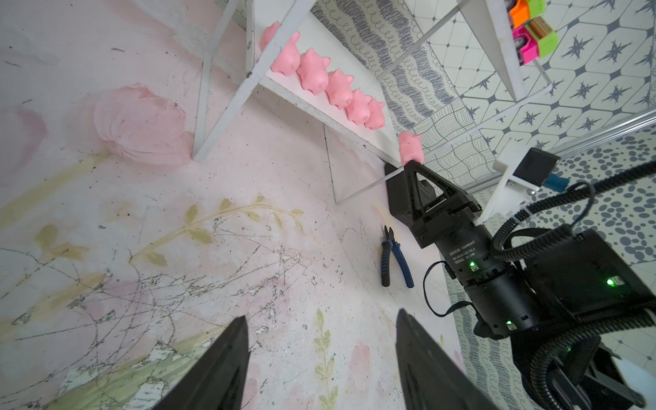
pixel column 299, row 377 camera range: 30 cm
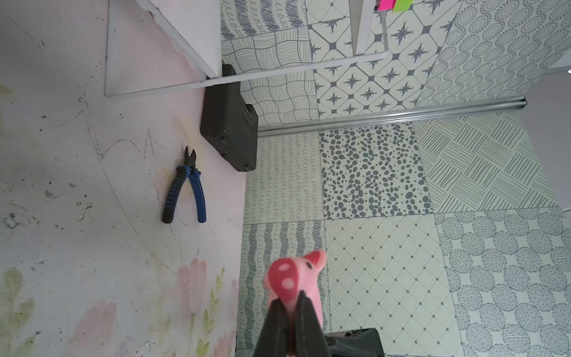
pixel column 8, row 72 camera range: 23 cm
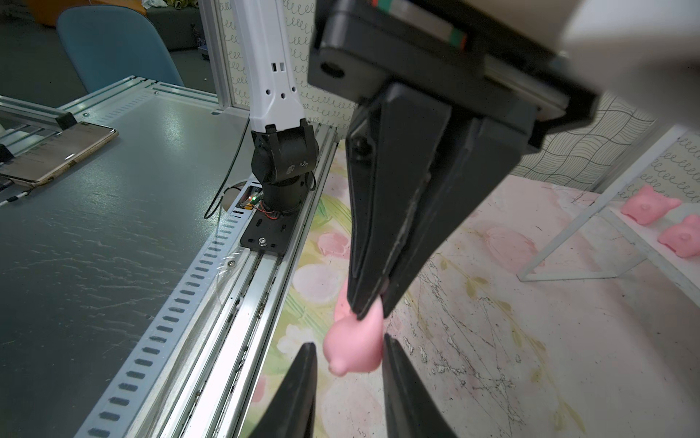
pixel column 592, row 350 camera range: 34 cm
